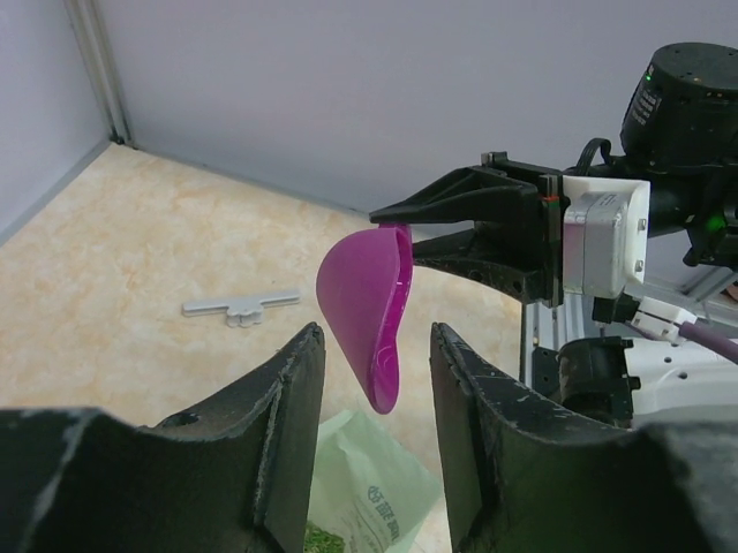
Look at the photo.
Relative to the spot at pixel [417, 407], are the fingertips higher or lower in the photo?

higher

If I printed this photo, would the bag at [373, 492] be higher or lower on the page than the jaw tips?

lower

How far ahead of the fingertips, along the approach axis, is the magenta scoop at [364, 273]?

about 4.3 cm

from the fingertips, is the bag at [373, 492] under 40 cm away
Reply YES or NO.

YES

